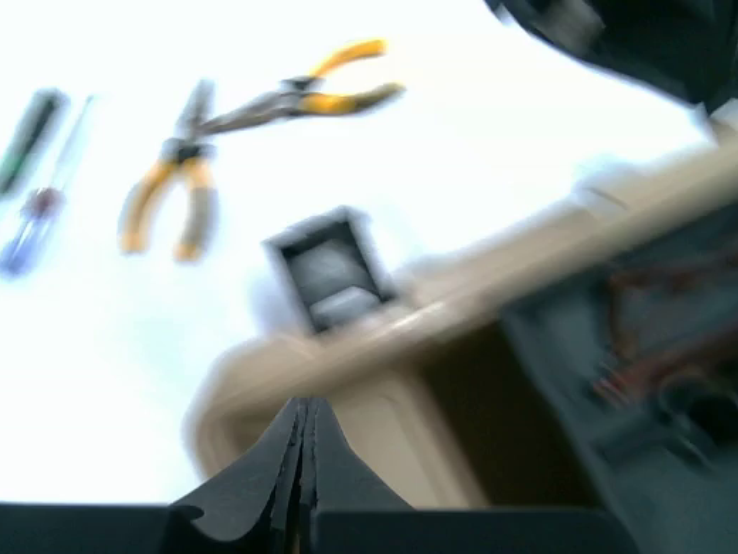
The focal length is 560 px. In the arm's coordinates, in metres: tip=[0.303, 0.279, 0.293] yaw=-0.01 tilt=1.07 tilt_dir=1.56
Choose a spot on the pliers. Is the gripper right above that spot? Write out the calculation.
Pliers: pixel (183, 149)
Spot straight below the gripper: (324, 436)
Gap right in the picture ≈ -0.117 m
Gap up in the picture ≈ 0.231 m
Picture right, in the arm's axes = (cos(yaw), sin(yaw)) = (cos(-0.01), sin(-0.01)) = (1.000, -0.010)
Picture up, in the arm's axes = (-sin(yaw), cos(yaw)) = (0.010, 1.000)
Move = gap right · picture right + gap up · picture up = -0.117 · (1.000, -0.010) + 0.231 · (0.010, 1.000) = (-0.115, 0.232) m
Goal = tip + move = (0.303, 0.279) + (-0.115, 0.232) = (0.188, 0.511) m
Length of the move = √((-0.115)² + 0.232²) = 0.259 m
Lined up (within 0.02 m)? 0.259 ≥ 0.02, so no
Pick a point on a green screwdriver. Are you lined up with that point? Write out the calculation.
Green screwdriver: pixel (20, 149)
Spot straight below the gripper: (324, 436)
Gap right in the picture ≈ -0.254 m
Gap up in the picture ≈ 0.232 m
Picture right, in the arm's axes = (cos(yaw), sin(yaw)) = (cos(-0.01), sin(-0.01)) = (1.000, -0.010)
Picture up, in the arm's axes = (-sin(yaw), cos(yaw)) = (0.010, 1.000)
Move = gap right · picture right + gap up · picture up = -0.254 · (1.000, -0.010) + 0.232 · (0.010, 1.000) = (-0.252, 0.235) m
Goal = tip + move = (0.303, 0.279) + (-0.252, 0.235) = (0.051, 0.514) m
Length of the move = √((-0.252)² + 0.235²) = 0.345 m
Lined up (within 0.02 m)? 0.345 ≥ 0.02, so no
